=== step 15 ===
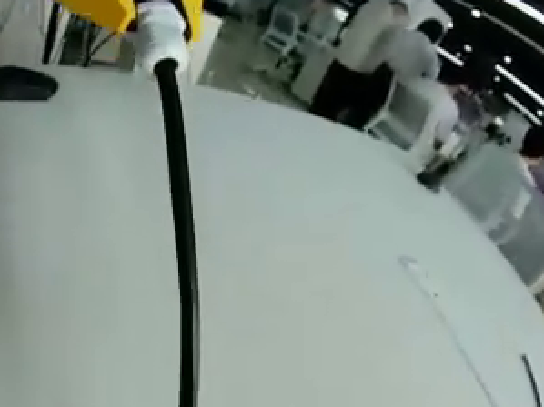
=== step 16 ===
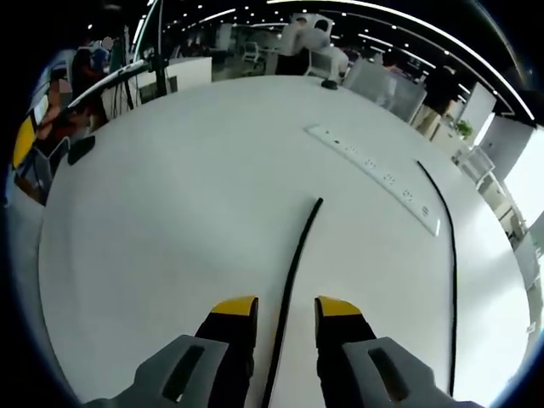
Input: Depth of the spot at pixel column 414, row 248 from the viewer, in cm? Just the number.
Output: 18.7
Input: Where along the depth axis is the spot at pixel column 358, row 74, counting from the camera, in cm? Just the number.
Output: 72.6
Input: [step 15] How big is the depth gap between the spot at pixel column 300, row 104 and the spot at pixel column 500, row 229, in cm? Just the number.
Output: 315.3
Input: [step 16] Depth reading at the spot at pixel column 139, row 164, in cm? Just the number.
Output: 20.5
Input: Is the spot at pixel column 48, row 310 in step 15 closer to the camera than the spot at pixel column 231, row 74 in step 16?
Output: Yes
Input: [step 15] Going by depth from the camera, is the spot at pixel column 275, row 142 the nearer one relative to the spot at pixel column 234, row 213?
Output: No
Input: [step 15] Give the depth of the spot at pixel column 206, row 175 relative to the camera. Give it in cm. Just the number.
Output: 41.9
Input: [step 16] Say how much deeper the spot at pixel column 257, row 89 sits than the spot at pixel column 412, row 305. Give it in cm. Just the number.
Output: 31.2
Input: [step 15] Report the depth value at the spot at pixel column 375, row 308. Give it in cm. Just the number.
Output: 37.7
